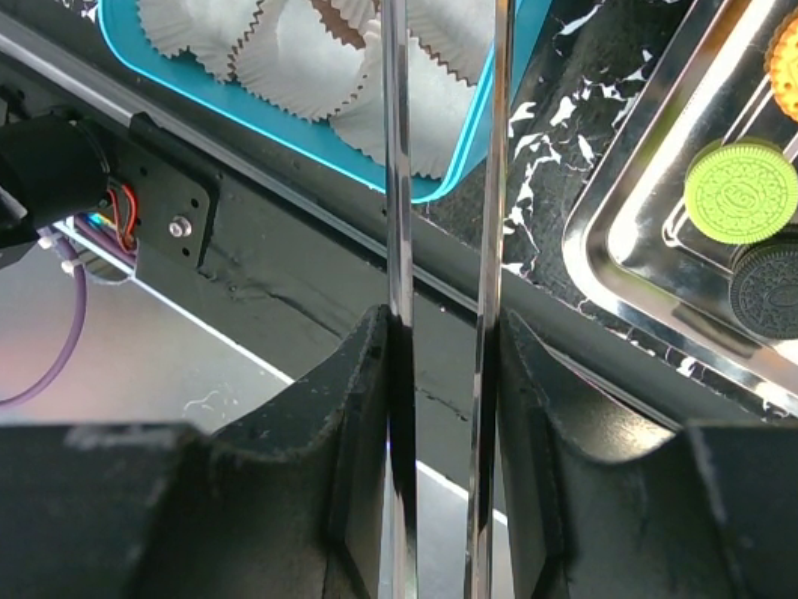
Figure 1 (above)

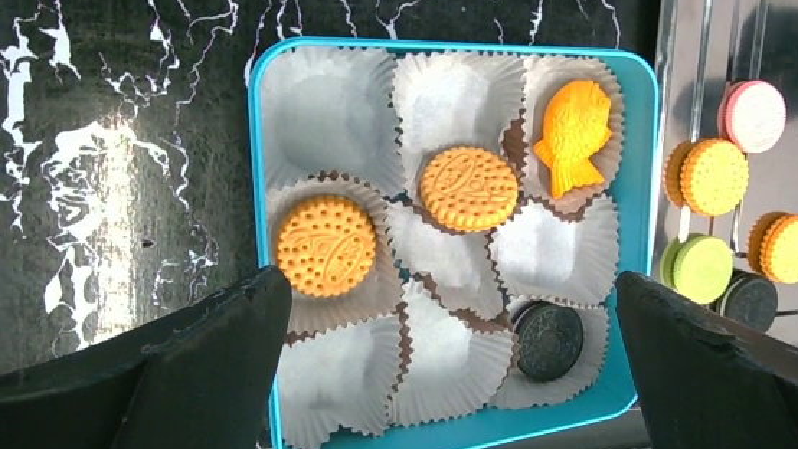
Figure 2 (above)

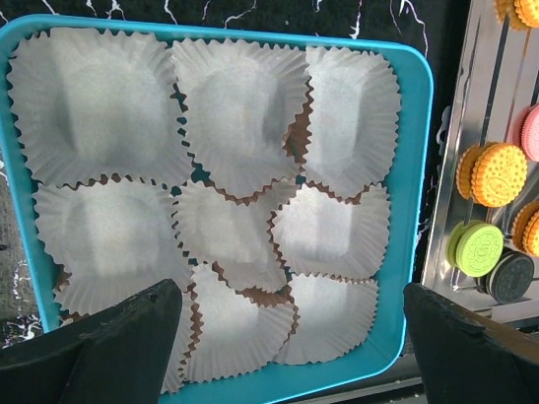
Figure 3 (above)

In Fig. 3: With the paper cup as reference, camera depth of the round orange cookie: farther.
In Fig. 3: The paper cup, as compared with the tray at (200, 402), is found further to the left in the image.
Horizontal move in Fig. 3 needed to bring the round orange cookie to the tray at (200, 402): left.
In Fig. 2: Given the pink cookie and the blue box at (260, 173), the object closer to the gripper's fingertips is the blue box.
